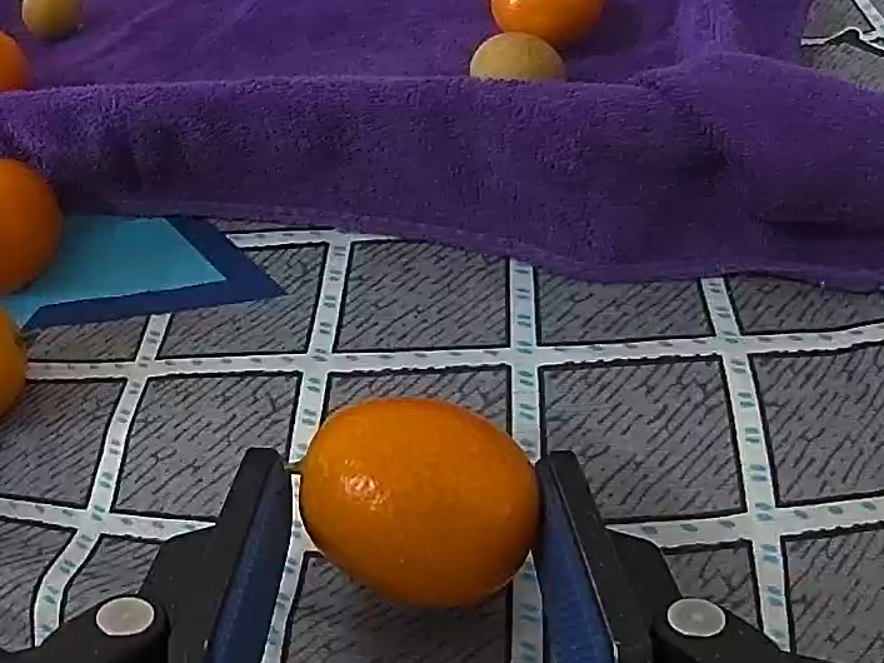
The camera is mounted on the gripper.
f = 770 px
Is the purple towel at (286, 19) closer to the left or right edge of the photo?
left
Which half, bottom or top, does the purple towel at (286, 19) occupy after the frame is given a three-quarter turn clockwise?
bottom
